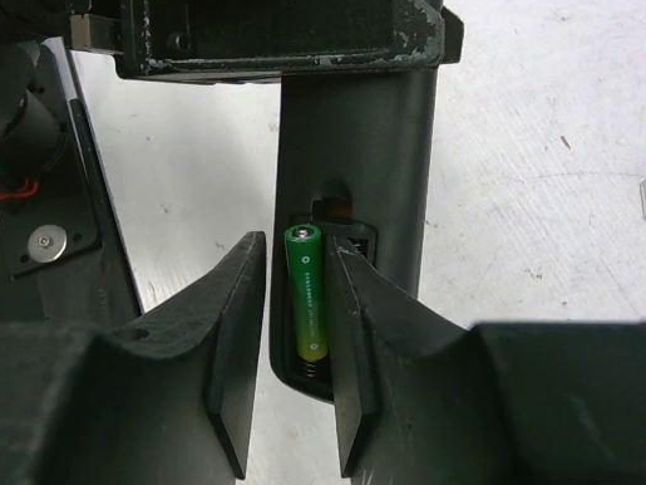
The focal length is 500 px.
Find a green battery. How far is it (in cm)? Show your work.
Pixel: (304, 238)
Opposite edges: (302, 225), (310, 363)
Apparent span = sqrt((310 - 302)**2 + (363 - 225)**2) = 138 px
Real span ~ 4.1 cm
Depth = focal length * real span / apparent span = 500 * 4.1 / 138 = 14.9 cm
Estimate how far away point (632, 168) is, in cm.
37.6
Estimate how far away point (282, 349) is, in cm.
15.1
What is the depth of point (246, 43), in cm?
14.0
